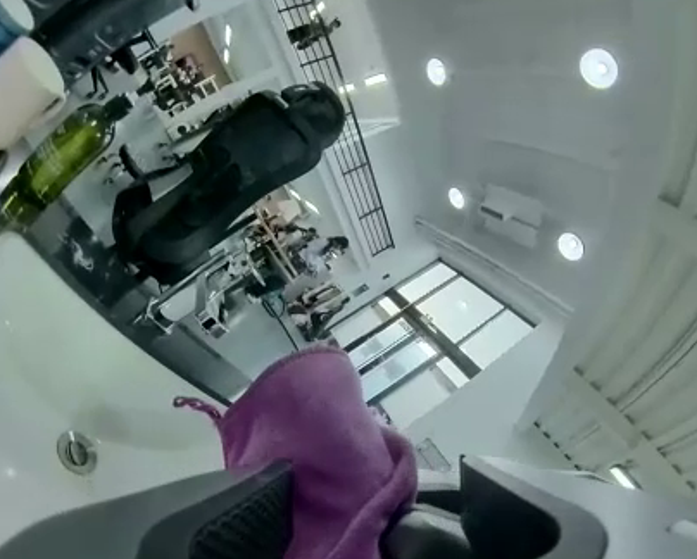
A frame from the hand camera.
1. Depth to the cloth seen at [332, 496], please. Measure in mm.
74 millimeters
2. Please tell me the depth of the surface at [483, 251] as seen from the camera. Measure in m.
5.529 meters
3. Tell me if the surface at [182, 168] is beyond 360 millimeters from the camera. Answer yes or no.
Yes
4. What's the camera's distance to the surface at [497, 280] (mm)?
5168 millimeters
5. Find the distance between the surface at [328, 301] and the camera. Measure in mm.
5926 millimeters
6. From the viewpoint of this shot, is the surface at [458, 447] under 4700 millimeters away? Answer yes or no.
Yes
